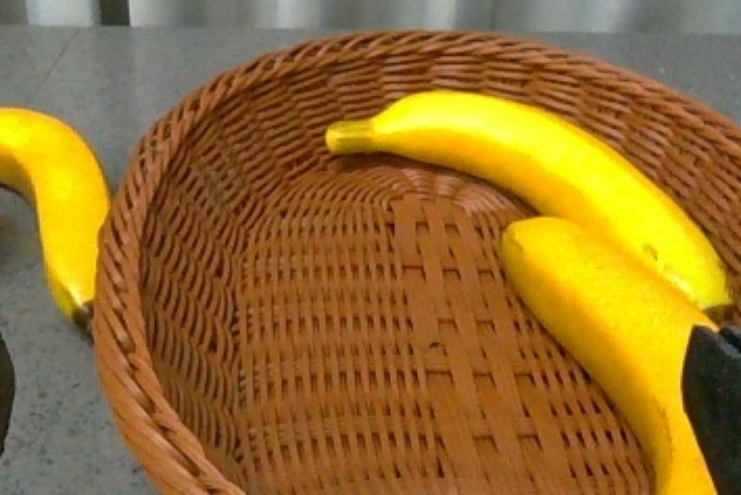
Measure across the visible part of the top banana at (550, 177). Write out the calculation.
Physical size ≈ 15.8 cm
Opposite edges: (386, 108), (713, 247)
Size in the image = √((713 − 386)² + (247 − 108)²) = 355 px
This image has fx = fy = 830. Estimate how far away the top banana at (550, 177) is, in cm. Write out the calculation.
Depth = focal length × physical size ÷ size in the image = 830 × 15.8 ÷ 355 = 36.9 cm
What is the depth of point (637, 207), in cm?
33.2
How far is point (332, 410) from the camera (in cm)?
28.7
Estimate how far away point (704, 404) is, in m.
0.097
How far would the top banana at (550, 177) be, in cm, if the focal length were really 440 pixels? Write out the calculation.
Depth = focal length × physical size ÷ size in the image = 440 × 15.8 ÷ 355 = 19.6 cm
